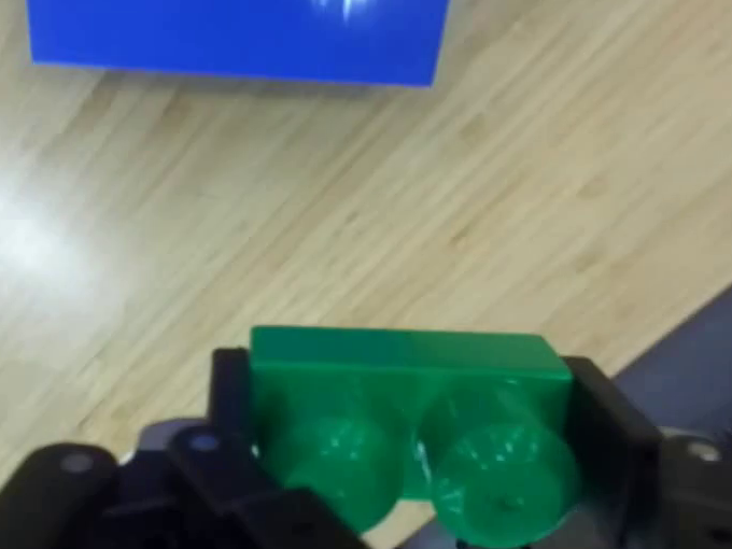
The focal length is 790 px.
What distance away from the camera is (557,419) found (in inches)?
6.13

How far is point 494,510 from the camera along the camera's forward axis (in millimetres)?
140

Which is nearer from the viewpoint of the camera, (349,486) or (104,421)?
(349,486)

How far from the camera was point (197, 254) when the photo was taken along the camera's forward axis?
0.30 m

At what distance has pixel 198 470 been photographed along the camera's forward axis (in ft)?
0.37

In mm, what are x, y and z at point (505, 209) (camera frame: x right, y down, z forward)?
(53, -25, 317)

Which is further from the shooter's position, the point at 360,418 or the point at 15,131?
the point at 15,131

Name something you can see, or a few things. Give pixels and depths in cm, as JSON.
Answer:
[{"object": "green LEGO block", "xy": [410, 349], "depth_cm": 15.4}]

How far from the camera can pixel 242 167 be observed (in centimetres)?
28.9

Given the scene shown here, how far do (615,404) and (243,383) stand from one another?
0.07 m

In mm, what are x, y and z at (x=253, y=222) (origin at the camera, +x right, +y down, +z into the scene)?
(-43, -20, 301)

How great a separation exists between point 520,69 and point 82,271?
0.18 meters

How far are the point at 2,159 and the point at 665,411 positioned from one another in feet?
1.66

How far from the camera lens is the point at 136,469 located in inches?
4.64

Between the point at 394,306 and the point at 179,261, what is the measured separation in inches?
3.56

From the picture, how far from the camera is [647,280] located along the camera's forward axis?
1.130 ft

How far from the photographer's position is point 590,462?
0.15 meters

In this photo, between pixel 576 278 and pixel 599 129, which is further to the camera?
pixel 576 278
